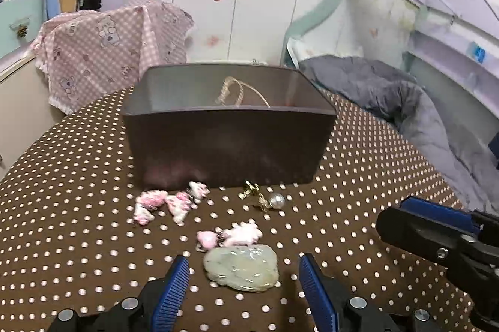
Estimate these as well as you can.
1. Rejecting the object shown higher in the frame, which of the pale green jade pendant or the gold pearl earring would be chosen?
The pale green jade pendant
2. If the grey metal box seen at x=227, y=148 and the pale green jade pendant were each packed in a box cut exactly to size, which box would the pale green jade pendant go into, the smaller box or the bigger box?
The smaller box
3. If the picture were mirrored top-to-bottom, would the gold pearl earring then sit nearer the top edge than the pale green jade pendant?
No
4. Would a computed width ratio of the grey metal box seen at x=227, y=148 over the pale green jade pendant below one be a mistake?
Yes
